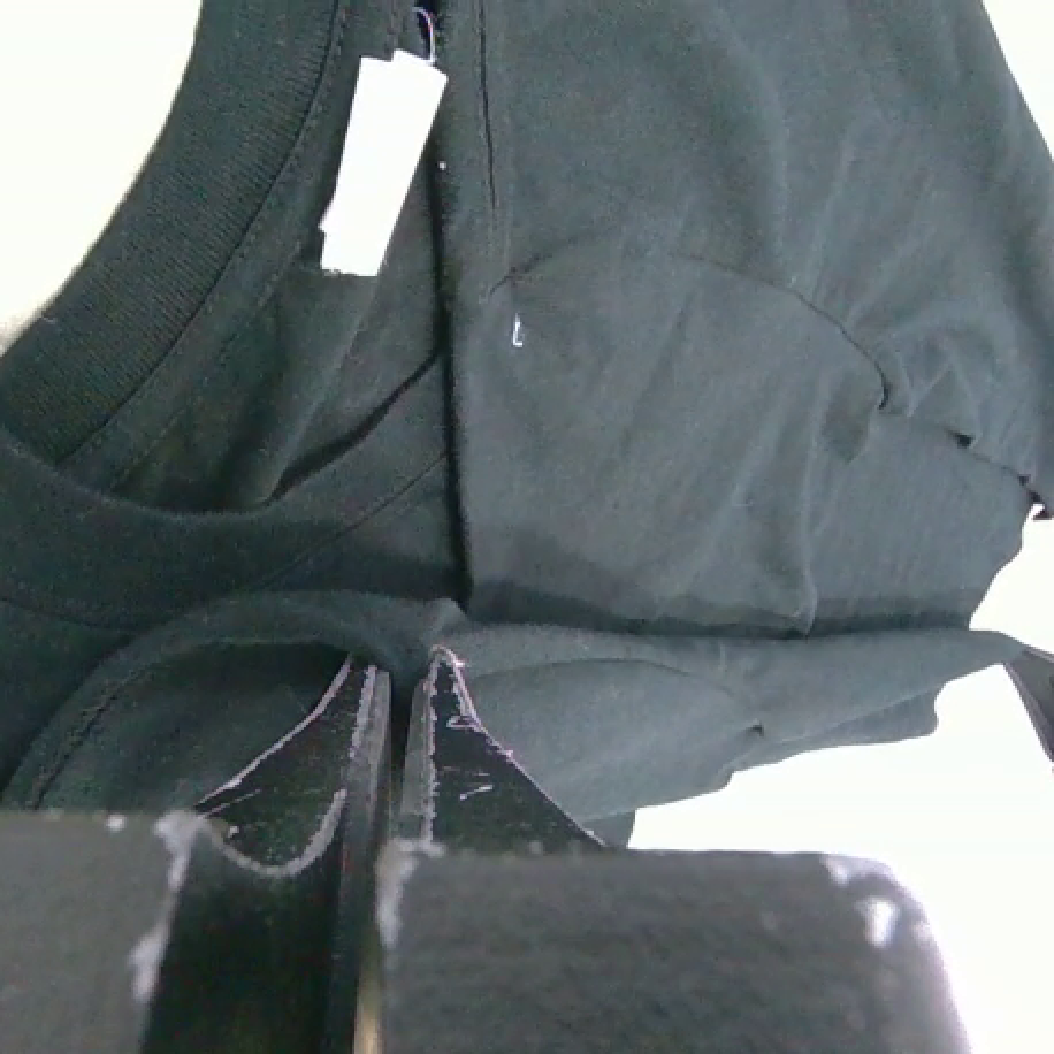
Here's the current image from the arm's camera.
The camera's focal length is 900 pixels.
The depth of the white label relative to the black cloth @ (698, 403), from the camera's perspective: closer.
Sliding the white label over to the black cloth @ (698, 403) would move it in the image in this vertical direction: down.
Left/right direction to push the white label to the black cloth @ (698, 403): right.
